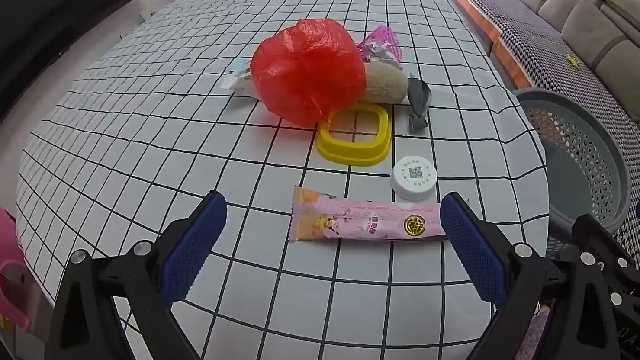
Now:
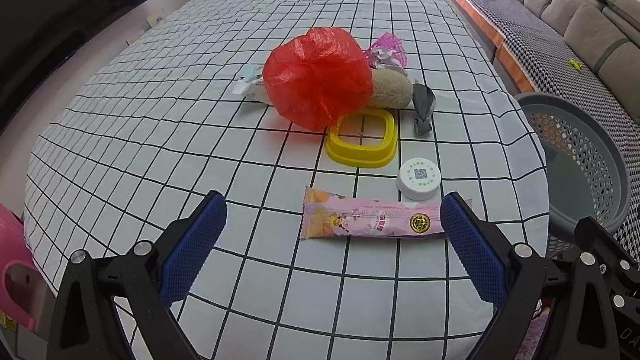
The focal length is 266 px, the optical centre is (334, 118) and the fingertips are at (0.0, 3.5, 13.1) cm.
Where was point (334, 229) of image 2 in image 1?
[324, 231]
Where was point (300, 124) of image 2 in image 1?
[290, 120]
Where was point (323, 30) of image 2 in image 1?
[313, 22]
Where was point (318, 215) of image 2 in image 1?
[308, 216]
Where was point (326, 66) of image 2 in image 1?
[316, 59]
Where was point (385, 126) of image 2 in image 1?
[378, 121]
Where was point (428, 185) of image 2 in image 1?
[423, 184]
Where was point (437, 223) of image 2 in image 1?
[433, 225]
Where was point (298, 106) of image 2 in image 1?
[287, 101]
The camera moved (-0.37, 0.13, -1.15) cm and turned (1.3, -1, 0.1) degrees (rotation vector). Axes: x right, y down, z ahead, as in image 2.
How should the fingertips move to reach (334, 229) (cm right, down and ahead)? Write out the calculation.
Match in image 1: (324, 231)
Lens distortion: small
Without the rotation = (324, 231) rotated by (-1.3, 1, -0.1) degrees = (329, 238)
Disparity in y = 238 − 229 = 9 px, too small to triangulate
Depth ≈ 18.3 cm
Right of the camera ≈ 0.0 cm
Down from the camera ≈ 8.1 cm
From the fingertips = (right, down, depth) − fingertips = (0.0, 8.1, 18.3) − (0.0, 3.5, 13.1) = (0.0, 4.6, 5.2) cm
If I closed now, would that point be between the fingertips? no
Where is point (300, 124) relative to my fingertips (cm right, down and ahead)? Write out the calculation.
Match in image 1: (290, 120)
Lens distortion: small
Without the rotation = (290, 120) rotated by (-1.3, 1, -0.1) degrees = (295, 126)
Disparity in x = 295 − 300 = -5 px, too small to triangulate
Depth ≈ 25.5 cm
Right of the camera = (x − centre x) × depth / focal length = (300 − 334) × 25.5 / 266 = -3.3 cm
Down from the camera = (y − centre y) × depth / focal length = (124 − 118) × 25.5 / 266 = 0.6 cm
From the fingertips = (right, down, depth) − fingertips = (-3.3, 0.6, 25.5) − (0.0, 3.5, 13.1) = (-3.3, -2.9, 12.4) cm
If I closed now, would that point be between the fingertips? no
